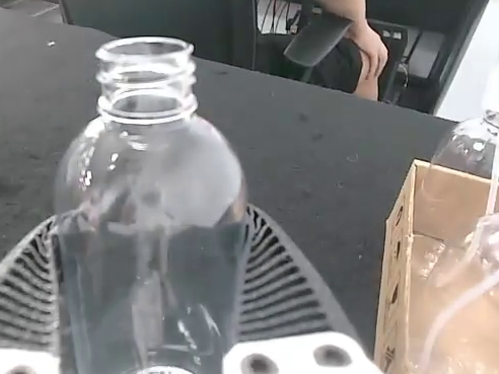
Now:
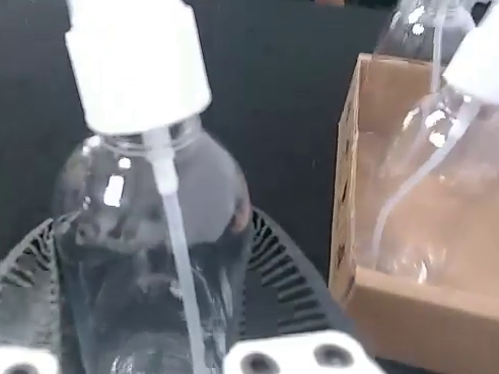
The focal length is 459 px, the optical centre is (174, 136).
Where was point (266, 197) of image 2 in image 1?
hidden
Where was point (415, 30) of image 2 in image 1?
[476, 147]
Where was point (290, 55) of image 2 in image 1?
[342, 149]
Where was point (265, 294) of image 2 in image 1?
on the gripper
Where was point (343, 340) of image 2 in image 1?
on the gripper
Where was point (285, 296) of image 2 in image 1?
on the gripper
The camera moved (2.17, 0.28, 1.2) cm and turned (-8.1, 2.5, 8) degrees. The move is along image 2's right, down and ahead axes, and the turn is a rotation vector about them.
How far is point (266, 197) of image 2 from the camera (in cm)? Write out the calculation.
In image 1: hidden, so can't triangulate
Depth by eye ≈ 24.0 cm
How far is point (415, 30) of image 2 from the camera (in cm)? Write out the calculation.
In image 1: (476, 147)
Lens distortion: small
With the camera's turn undone = (476, 147) rotated by (8.1, -2.5, -8) degrees = (446, 42)
Shift in x = 446 - 415 = 31 px
Pixels from centre = 446 - 174 = 272 px
Depth = (focal length · move right - pixels from centre · move ahead) / shift = (459 · 2.17 - 272 · 1.2) / 31 = (996.03 - 326.4) / 31 = 669.63 / 31 = 21.6 cm
